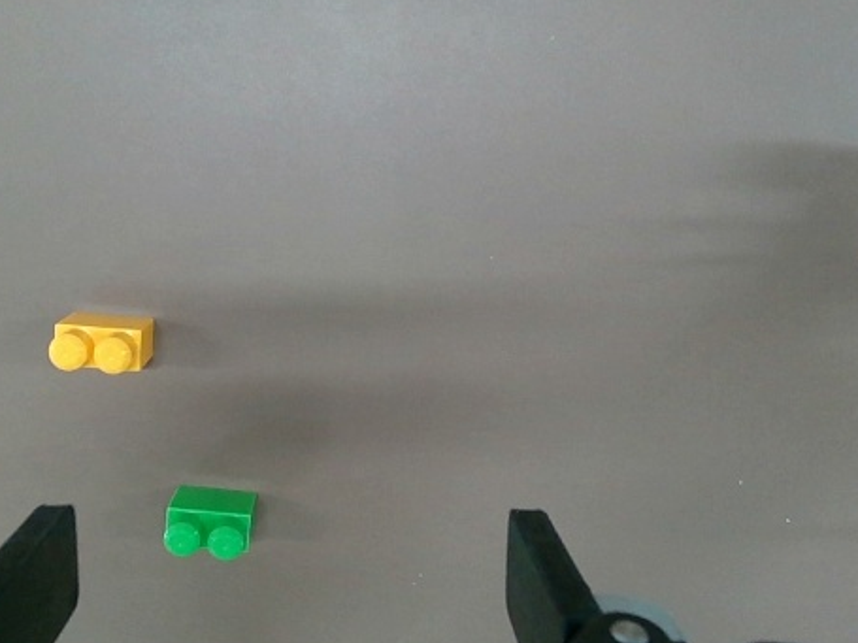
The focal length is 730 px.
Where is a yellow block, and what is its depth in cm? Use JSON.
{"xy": [112, 344], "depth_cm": 50.9}
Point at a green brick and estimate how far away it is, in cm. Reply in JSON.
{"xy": [208, 515], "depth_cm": 54.3}
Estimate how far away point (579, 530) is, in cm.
58.7
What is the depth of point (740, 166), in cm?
54.8
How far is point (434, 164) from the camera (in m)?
0.545
